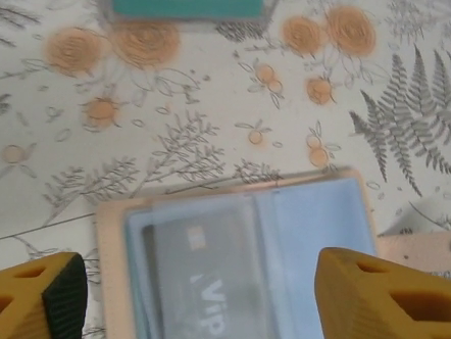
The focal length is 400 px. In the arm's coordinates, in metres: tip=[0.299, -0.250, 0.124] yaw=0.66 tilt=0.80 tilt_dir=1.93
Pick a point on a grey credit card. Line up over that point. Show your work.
Grey credit card: at (207, 285)
Where the gripper would land: (135, 261)
Offset right in the image: about 0.038 m
Offset up in the image: about -0.012 m
Image right, in the arm's axes = (cos(yaw), sin(yaw)) = (cos(0.66), sin(0.66)) = (0.790, 0.613)
Image up, in the arm's axes = (-sin(yaw), cos(yaw)) = (-0.613, 0.790)
Move = offset right * image right + offset up * image up = 0.038 * (0.790, 0.613) + (-0.012) * (-0.613, 0.790) = (0.037, 0.014) m
Target = tip + move = (0.299, -0.250) + (0.037, 0.014) = (0.336, -0.236) m
Length of the move = sqrt(0.037^2 + 0.014^2) = 0.040 m
Lined up to begin with (within 0.02 m)? 0.040 >= 0.02, so no
